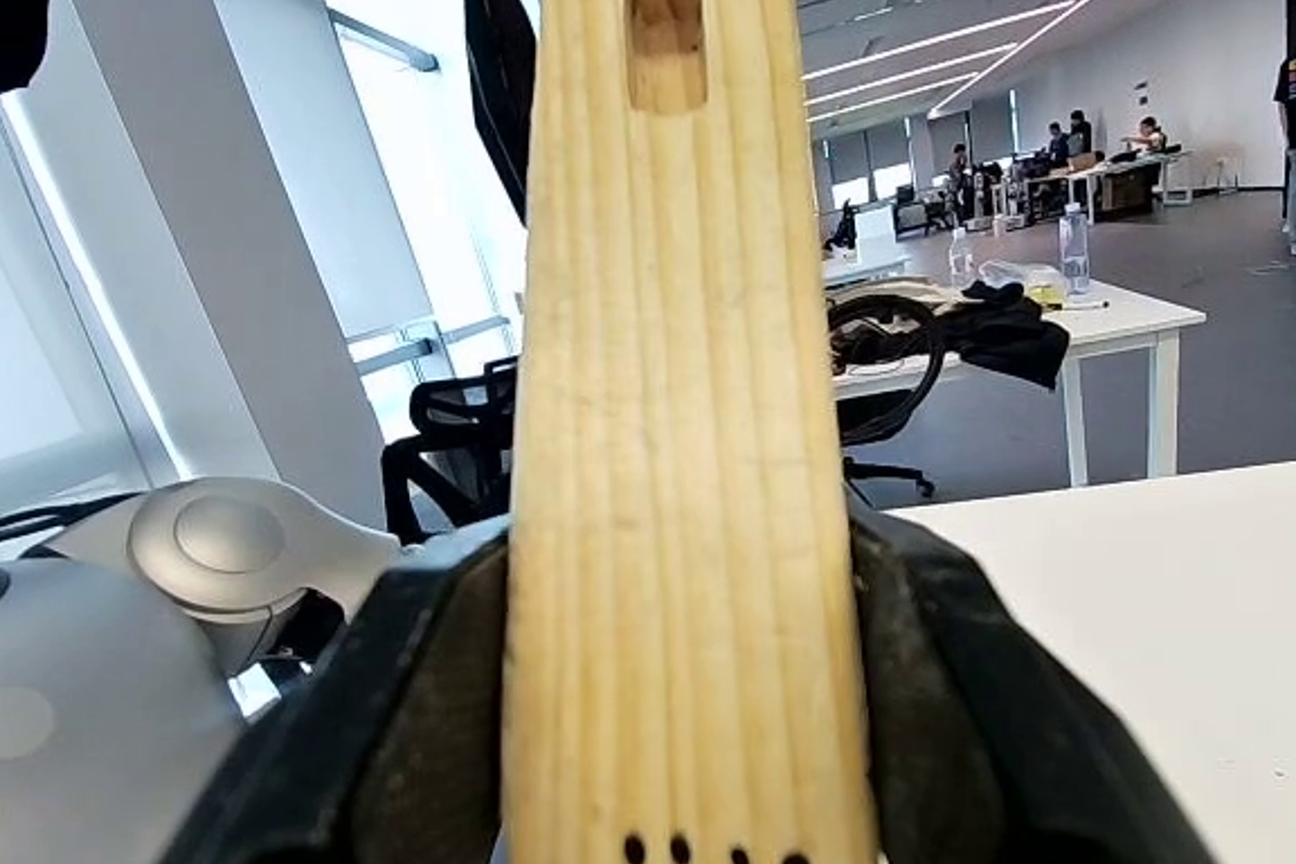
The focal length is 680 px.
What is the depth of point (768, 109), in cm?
9.1
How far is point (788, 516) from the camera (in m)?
0.078
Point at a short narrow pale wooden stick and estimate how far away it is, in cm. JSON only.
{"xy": [685, 766], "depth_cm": 7.3}
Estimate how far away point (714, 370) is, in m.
0.084
